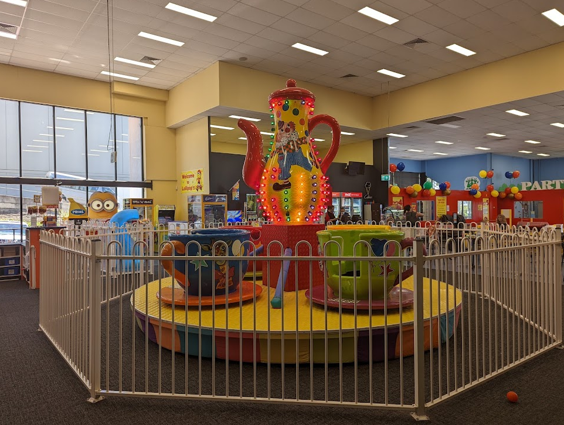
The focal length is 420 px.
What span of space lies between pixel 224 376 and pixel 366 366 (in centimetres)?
128

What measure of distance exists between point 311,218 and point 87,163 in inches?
371

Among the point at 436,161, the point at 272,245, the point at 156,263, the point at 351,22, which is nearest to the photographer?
the point at 272,245

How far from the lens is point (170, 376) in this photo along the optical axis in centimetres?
354

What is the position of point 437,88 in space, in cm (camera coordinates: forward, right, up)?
(1258, 468, 374)

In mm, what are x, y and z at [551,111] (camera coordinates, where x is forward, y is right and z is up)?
(12546, 8115, 3022)

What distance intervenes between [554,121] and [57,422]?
636 inches

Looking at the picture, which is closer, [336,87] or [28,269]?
[28,269]

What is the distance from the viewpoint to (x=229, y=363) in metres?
3.80

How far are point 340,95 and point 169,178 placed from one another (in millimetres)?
6245

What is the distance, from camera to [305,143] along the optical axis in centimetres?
585

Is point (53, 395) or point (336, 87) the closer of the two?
point (53, 395)

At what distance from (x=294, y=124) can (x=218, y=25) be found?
4.44 meters

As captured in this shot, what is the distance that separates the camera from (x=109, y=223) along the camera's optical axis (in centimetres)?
956

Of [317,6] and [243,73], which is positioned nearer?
[317,6]

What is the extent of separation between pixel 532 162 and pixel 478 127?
13.3 meters

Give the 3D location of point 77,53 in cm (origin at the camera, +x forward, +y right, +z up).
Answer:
(1031, -509, 395)

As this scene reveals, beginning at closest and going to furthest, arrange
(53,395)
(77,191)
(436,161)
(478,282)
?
(53,395), (478,282), (77,191), (436,161)

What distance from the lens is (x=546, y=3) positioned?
811 cm

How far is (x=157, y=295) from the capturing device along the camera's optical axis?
4.94m

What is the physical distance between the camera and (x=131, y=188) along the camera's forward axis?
13.4 meters

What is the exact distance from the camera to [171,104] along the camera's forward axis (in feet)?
43.6

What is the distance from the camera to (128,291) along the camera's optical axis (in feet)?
23.2
